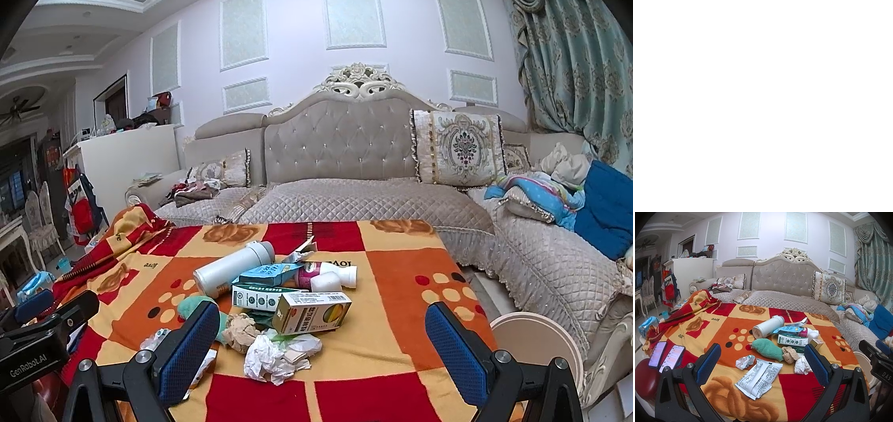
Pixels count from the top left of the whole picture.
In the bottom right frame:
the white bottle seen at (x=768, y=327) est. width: 0.059 meters
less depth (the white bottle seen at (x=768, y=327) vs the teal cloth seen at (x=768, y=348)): the teal cloth
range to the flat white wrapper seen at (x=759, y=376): 0.226 meters
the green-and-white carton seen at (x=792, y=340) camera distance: 0.354 meters
